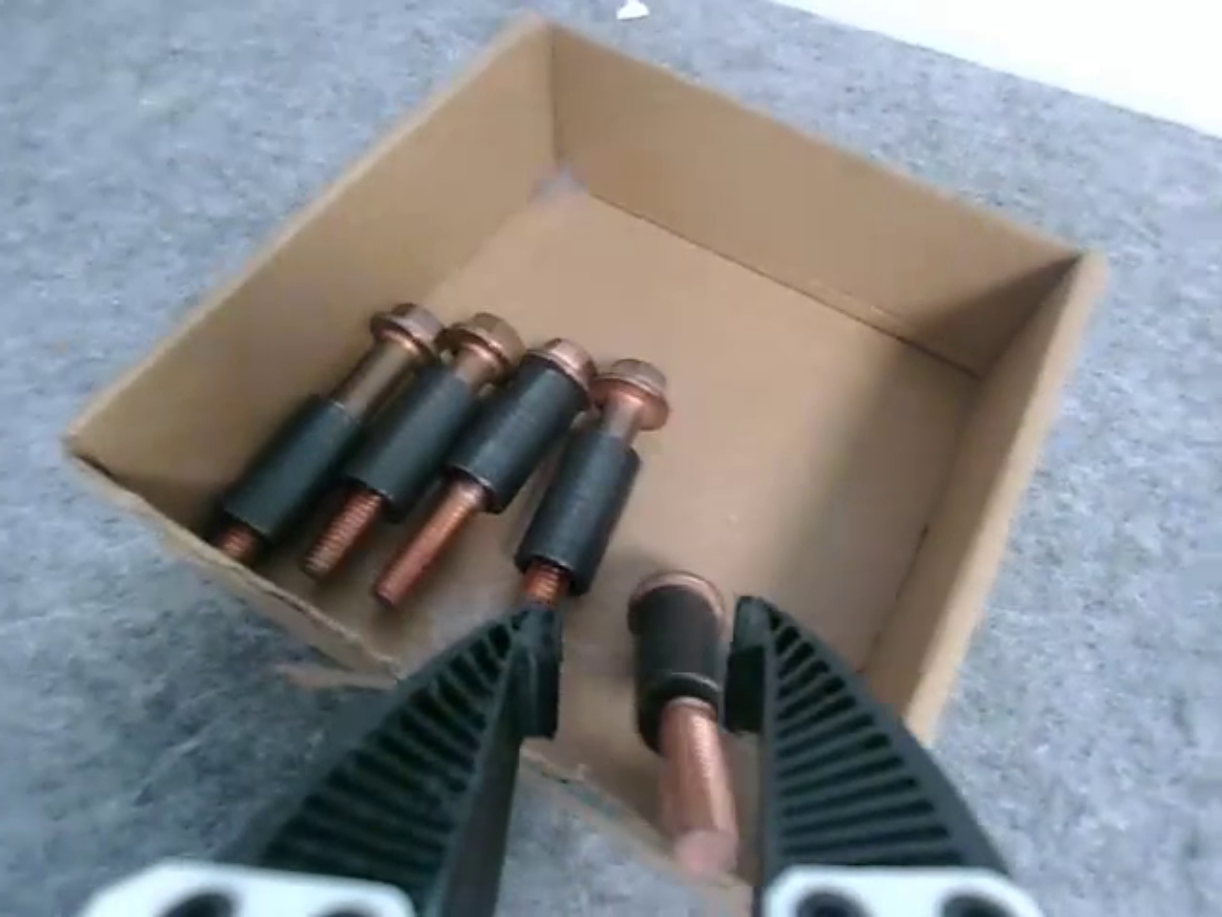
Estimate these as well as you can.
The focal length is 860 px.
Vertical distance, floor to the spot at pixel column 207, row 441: 1 in.
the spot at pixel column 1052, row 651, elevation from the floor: 0 in.
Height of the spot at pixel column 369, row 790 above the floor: 4 in.
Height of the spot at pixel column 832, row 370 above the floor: 0 in.
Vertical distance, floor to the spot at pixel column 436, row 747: 3 in.
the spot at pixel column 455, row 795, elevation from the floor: 4 in.
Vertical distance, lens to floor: 7 in.
